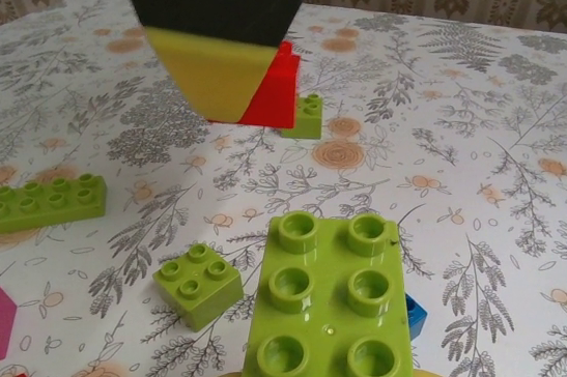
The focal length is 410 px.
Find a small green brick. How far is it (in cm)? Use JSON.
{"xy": [199, 283], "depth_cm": 19.0}
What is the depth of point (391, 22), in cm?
51.4
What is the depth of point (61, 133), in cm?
31.9
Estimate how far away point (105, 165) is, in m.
0.291
